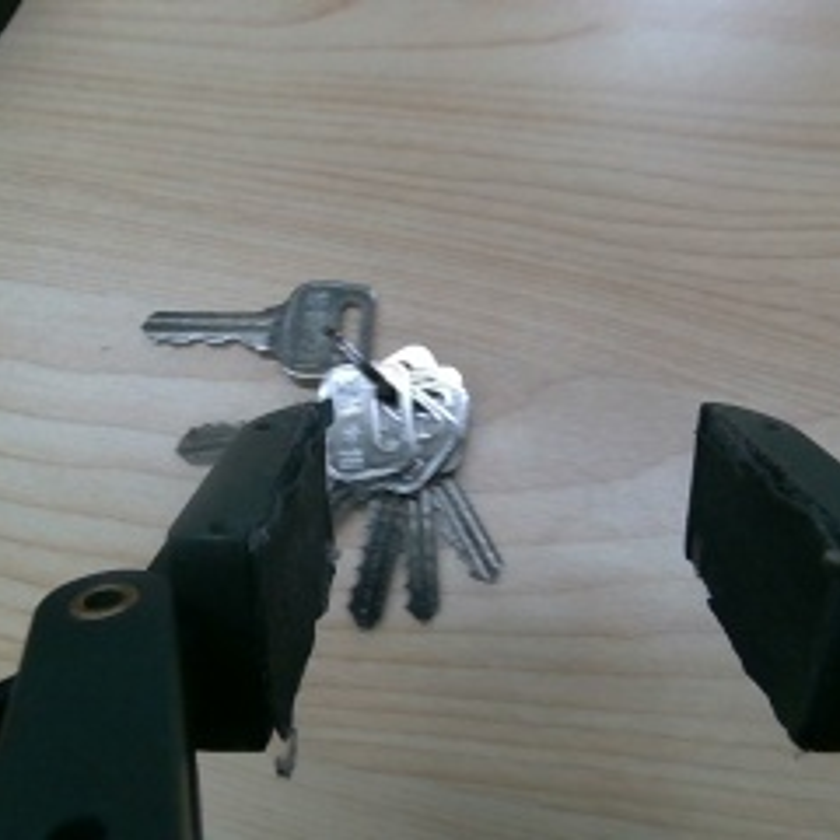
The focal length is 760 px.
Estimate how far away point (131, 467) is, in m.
0.16
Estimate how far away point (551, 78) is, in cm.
18.7
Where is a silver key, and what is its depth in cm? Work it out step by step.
Position in the image: (285, 330)
Edges: (145, 330), (372, 330)
Apparent size = 372 - 145 = 227 px
Actual size ≈ 5.1 cm
Distance = focal length · actual size / apparent size = 760 · 5.1 / 227 = 17.1 cm
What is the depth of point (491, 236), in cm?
17.4
